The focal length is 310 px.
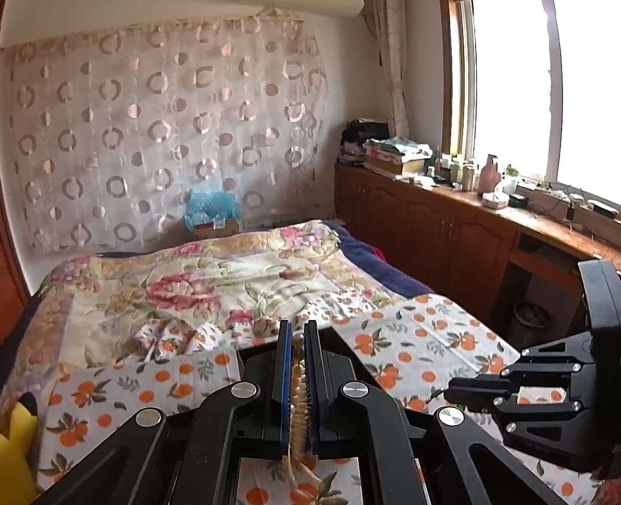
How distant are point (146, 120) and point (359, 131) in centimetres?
147.1

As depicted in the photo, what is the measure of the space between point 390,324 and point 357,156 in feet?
6.165

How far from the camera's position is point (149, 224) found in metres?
1.873

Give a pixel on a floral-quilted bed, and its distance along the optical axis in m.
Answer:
(209, 283), 1.134 m

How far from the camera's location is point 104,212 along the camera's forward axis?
5.535ft

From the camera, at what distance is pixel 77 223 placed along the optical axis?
1.608 m

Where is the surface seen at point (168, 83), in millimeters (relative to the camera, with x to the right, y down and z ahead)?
(-888, -1073, 1587)

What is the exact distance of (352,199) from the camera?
2.240m

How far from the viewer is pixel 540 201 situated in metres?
1.290

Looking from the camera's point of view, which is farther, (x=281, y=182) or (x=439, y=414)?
(x=281, y=182)

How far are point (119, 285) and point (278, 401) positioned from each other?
125.3 cm

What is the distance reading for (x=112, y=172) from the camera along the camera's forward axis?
1622 millimetres

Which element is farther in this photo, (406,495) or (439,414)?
(439,414)

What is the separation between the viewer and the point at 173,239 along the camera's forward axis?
1.988 m

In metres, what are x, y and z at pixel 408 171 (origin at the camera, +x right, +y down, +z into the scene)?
(0.613, -0.504, 1.806)

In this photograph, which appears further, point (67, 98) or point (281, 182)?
point (281, 182)

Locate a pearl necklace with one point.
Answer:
[297,393]

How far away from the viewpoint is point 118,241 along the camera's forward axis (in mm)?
1798

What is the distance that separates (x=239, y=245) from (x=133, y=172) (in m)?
0.981
